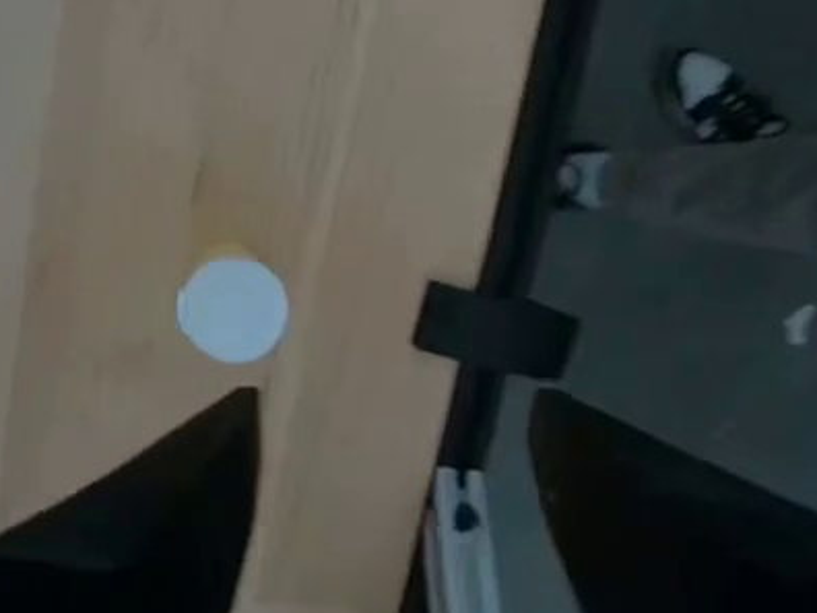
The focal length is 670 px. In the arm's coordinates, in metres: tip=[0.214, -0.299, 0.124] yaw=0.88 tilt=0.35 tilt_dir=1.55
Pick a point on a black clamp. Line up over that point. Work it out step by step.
Black clamp: at (496, 329)
Spot straight below the gripper: (275, 317)
Offset right in the picture ~ 0.076 m
Offset up in the picture ~ -0.005 m
Picture right, in the arm's axes = (cos(yaw), sin(yaw)) = (cos(0.88), sin(0.88)) = (0.637, 0.771)
Picture up, in the arm's axes = (-sin(yaw), cos(yaw)) = (-0.771, 0.637)
Move = offset right * picture right + offset up * picture up = 0.076 * (0.637, 0.771) + (-0.005) * (-0.771, 0.637) = (0.052, 0.055) m
Goal = tip + move = (0.214, -0.299) + (0.052, 0.055) = (0.266, -0.244) m
Distance to move = sqrt(0.052**2 + 0.055**2) = 0.076 m
Lined up already (within 0.02 m)? 0.076 >= 0.02, so no
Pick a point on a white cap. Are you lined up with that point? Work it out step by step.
White cap: at (232, 312)
Spot straight below the gripper: (275, 317)
Offset right in the picture ~ -0.022 m
Offset up in the picture ~ 0.011 m
Picture right, in the arm's axes = (cos(yaw), sin(yaw)) = (cos(0.88), sin(0.88)) = (0.637, 0.771)
Picture up, in the arm's axes = (-sin(yaw), cos(yaw)) = (-0.771, 0.637)
Move = offset right * picture right + offset up * picture up = -0.022 * (0.637, 0.771) + 0.011 * (-0.771, 0.637) = (-0.022, -0.010) m
Goal = tip + move = (0.214, -0.299) + (-0.022, -0.010) = (0.192, -0.309) m
Distance to move = sqrt((-0.022)**2 + (-0.010)**2) = 0.024 m
Lined up (within 0.02 m)? 0.024 >= 0.02, so no
